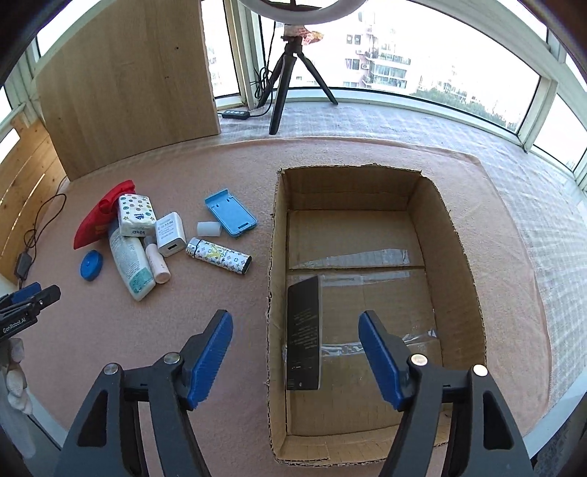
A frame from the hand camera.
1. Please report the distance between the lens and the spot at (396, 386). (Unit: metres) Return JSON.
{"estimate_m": 0.061}
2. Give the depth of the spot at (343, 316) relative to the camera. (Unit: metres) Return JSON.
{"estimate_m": 0.206}
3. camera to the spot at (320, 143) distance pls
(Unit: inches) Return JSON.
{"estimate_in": 13.5}
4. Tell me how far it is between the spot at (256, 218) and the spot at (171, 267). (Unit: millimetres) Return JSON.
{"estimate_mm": 121}
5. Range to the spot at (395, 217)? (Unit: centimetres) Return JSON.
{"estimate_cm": 25.5}
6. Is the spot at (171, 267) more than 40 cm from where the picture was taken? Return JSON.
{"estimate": false}
